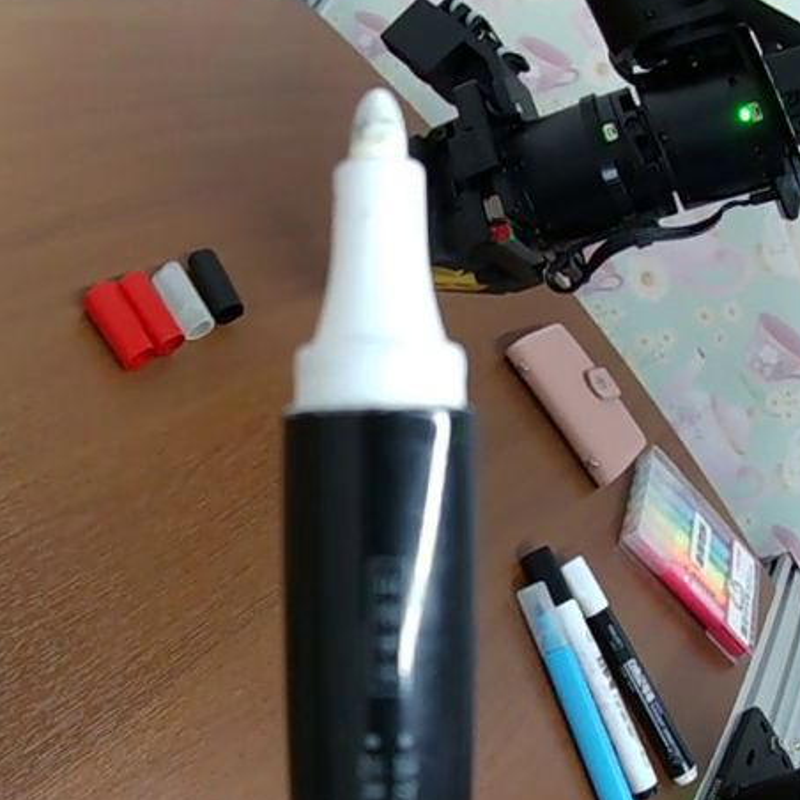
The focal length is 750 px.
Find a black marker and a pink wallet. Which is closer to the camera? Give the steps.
Black marker: pixel (636, 684), depth ≈ 37.1 cm
Pink wallet: pixel (577, 392), depth ≈ 46.5 cm
Comparison: 37.1 < 46.5
Closer: black marker
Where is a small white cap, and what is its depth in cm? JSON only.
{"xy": [577, 576], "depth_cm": 38.3}
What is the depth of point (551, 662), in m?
0.350
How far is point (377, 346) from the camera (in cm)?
5.5
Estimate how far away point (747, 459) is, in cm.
60.0
